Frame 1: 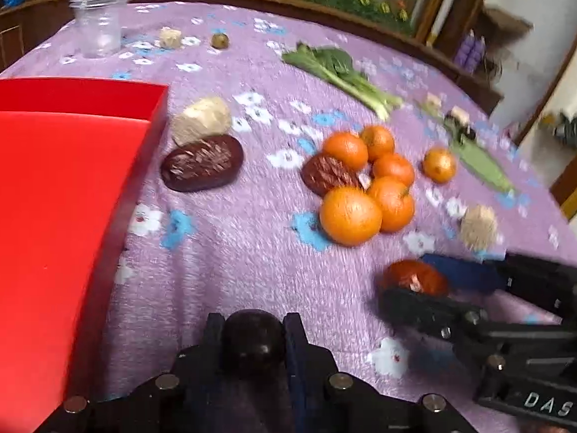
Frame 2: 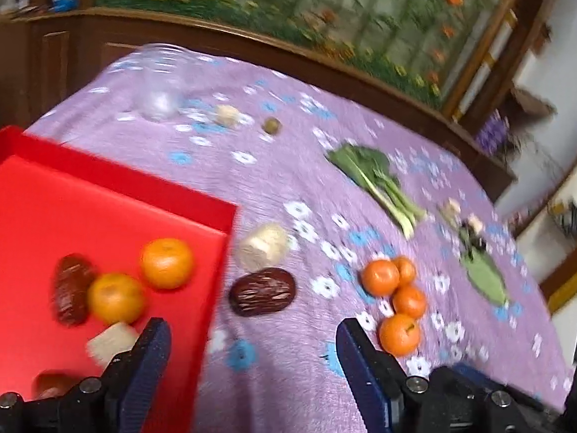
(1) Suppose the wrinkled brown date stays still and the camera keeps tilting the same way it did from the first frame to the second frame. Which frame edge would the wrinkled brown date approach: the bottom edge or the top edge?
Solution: the bottom edge
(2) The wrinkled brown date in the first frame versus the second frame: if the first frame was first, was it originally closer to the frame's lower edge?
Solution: no
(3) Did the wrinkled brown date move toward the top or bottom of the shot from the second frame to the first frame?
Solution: top
